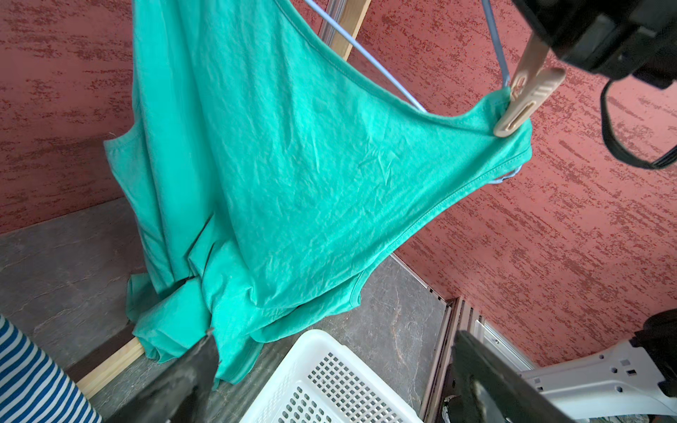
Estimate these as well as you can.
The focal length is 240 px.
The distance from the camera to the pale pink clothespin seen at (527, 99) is 16.4 cm.
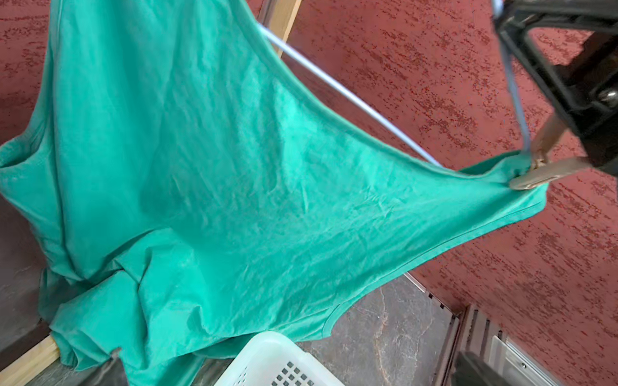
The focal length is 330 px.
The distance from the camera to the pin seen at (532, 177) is 23.8 cm.
